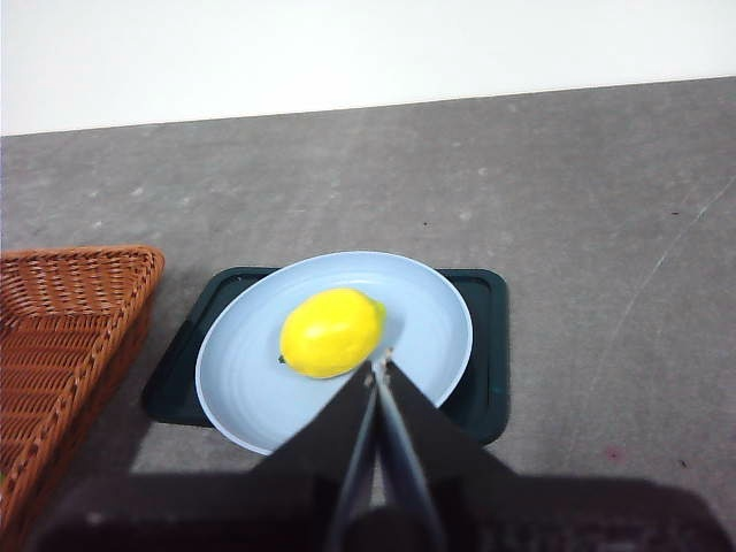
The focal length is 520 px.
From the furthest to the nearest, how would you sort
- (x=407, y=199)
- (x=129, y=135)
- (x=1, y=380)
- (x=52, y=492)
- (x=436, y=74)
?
(x=129, y=135), (x=436, y=74), (x=407, y=199), (x=1, y=380), (x=52, y=492)

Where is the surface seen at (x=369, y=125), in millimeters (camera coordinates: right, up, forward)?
(-10, 201, 700)

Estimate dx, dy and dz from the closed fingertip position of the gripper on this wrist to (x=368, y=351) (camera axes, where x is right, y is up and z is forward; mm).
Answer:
(-7, -24, 237)

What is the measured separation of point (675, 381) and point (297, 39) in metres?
0.606

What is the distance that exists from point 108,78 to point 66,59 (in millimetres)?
63

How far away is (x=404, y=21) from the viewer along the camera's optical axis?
66.3 cm

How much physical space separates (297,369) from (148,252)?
0.174m

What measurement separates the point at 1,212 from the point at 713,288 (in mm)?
789

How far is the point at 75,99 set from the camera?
2.644 feet

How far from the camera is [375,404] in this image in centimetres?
11.0

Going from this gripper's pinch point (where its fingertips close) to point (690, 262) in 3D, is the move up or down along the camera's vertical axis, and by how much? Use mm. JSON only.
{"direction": "up", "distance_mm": 39}

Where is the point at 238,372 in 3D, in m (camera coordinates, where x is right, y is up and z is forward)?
(-0.102, -0.072, 0.384)

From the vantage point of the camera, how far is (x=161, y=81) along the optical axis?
30.15 inches

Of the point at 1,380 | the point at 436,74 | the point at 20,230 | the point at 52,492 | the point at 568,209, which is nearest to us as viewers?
the point at 52,492

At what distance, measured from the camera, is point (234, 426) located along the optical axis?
1.110 ft

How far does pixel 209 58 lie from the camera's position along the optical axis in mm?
732

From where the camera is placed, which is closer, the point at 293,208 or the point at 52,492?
the point at 52,492

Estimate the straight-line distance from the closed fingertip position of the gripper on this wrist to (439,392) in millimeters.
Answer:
217

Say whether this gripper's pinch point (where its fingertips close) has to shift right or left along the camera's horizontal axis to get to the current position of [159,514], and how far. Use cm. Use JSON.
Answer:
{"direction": "left", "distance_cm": 2.3}

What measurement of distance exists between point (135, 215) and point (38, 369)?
23.4 centimetres

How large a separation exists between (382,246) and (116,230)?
12.40 inches

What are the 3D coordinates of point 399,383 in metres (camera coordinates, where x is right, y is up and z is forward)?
(0.005, -0.024, 0.114)

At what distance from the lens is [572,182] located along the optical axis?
1.739ft

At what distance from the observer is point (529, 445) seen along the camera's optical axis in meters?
0.324

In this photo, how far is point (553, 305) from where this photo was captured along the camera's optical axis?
0.408 m

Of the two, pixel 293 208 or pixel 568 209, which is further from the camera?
pixel 293 208
